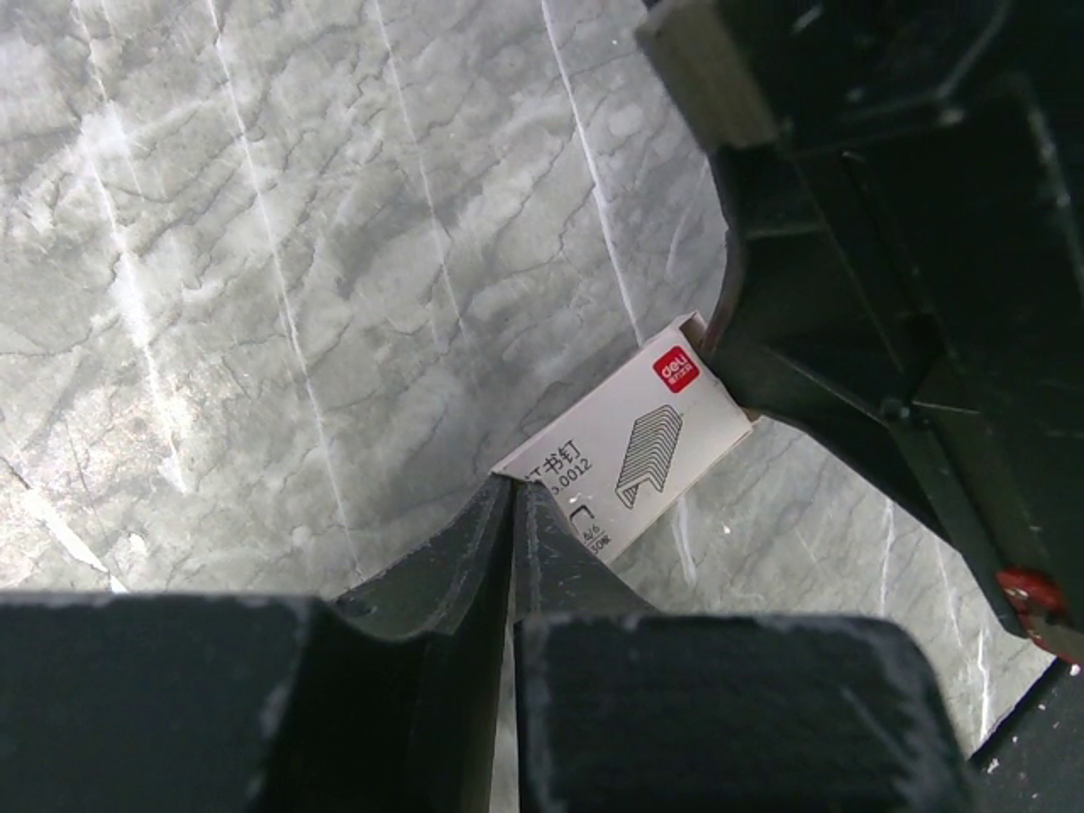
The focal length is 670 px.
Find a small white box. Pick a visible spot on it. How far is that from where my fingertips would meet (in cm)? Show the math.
Where the fingertips would meet: at (513, 489), depth ≈ 14.9 cm
Small white box: at (652, 427), depth ≈ 14.7 cm
Forward = object depth − fingertip depth = 14.7 − 14.9 = -0.2 cm
Right of the fingertips ≈ 3.1 cm
Down from the fingertips ≈ -1.4 cm
Total distance = √(forward² + right² + down²) = √((-0.2)² + 3.1² + (-1.4)²) = 3.4 cm
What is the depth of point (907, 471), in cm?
11.0
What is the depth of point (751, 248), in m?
0.090
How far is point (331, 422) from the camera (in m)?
0.143
